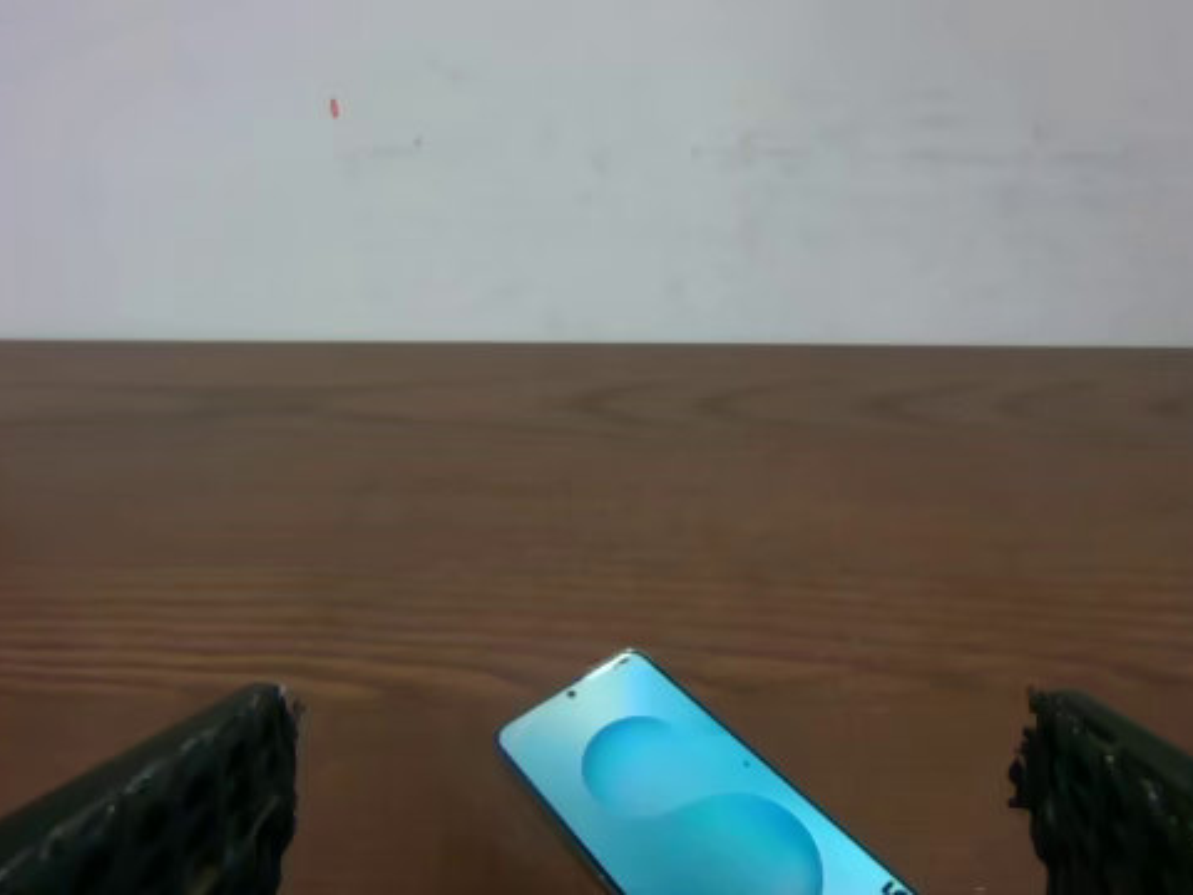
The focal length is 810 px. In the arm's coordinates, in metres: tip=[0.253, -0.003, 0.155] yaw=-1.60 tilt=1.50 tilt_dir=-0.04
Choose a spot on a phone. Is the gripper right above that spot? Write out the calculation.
Phone: at (689, 809)
Where the gripper would land: below the image
Error right in the image: about 0.015 m
Error up in the image: about 0.103 m
Image right, in the arm's axes = (cos(yaw), sin(yaw)) = (cos(-1.60), sin(-1.60)) = (-0.029, -1.000)
Image up, in the arm's axes = (-sin(yaw), cos(yaw)) = (1.000, -0.029)
Move = error right * image right + error up * image up = 0.015 * (-0.029, -1.000) + 0.103 * (1.000, -0.029) = (0.103, -0.018) m
Target = tip + move = (0.253, -0.003) + (0.103, -0.018) = (0.356, -0.021) m
Length of the move = sqrt(0.103^2 + (-0.018)^2) = 0.105 m
Lined up (within 0.02 m)? 0.105 >= 0.02, so no
